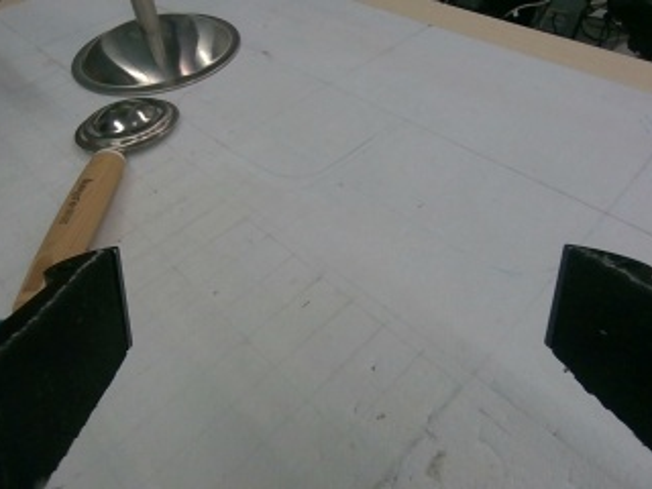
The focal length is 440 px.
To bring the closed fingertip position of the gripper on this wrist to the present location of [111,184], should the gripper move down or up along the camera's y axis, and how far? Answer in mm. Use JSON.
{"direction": "up", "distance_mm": 41}

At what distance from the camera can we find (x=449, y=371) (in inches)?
7.24

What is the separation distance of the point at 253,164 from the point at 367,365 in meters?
0.15

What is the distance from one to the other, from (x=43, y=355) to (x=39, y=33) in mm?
487

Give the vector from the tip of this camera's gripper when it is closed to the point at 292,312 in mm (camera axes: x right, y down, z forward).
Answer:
(-15, 25, 90)

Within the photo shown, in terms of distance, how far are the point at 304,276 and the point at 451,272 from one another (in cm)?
7.0

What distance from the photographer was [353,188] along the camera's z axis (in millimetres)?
257

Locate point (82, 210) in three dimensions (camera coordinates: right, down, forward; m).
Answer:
(-0.126, -0.017, 0.219)

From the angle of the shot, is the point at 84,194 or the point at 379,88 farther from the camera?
the point at 379,88

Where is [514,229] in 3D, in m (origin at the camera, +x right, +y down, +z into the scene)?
(0.095, -0.008, 0.234)

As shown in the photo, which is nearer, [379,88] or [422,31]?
[379,88]

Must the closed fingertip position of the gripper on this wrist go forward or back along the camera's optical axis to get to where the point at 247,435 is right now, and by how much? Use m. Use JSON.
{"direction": "forward", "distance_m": 0.054}

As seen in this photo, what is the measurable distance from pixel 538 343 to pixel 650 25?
3.252ft

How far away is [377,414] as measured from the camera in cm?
17.2

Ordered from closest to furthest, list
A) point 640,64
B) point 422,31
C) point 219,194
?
point 219,194 < point 640,64 < point 422,31

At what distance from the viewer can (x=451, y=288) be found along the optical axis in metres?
0.21

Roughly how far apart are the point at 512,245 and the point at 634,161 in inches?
4.12

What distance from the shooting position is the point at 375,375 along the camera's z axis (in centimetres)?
18.2

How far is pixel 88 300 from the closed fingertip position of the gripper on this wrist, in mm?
56

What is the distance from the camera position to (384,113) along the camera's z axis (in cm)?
30.6

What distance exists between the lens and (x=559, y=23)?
1505mm

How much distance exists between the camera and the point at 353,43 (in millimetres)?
376

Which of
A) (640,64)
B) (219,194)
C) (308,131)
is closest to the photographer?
(219,194)

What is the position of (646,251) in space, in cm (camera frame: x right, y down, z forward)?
(15.2, 0.3, 22.3)

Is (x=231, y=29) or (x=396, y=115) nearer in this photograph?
(x=396, y=115)

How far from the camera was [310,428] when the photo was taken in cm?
16.9

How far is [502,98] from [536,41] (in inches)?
3.78
